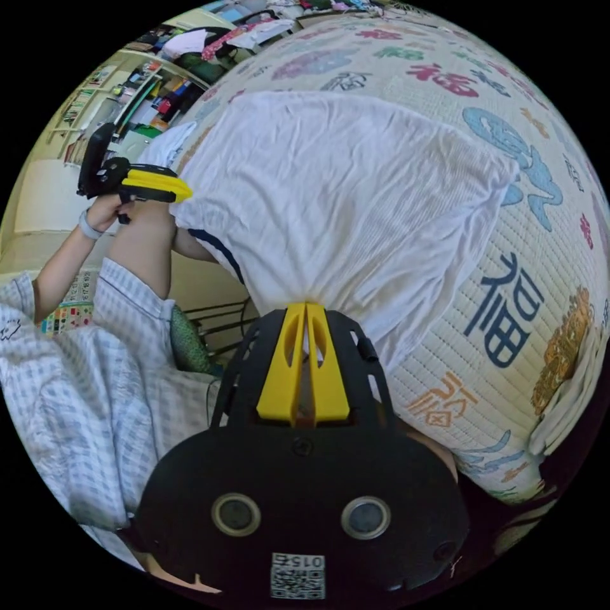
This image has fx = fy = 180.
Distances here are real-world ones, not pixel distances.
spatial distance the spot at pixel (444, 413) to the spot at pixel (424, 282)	4.7 in.
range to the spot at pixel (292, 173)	6.0 in.
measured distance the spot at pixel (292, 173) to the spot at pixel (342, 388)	7.6 in.
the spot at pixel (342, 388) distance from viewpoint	2.6 in.
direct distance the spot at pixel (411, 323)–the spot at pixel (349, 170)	5.6 in.
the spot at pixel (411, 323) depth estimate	4.8 in.
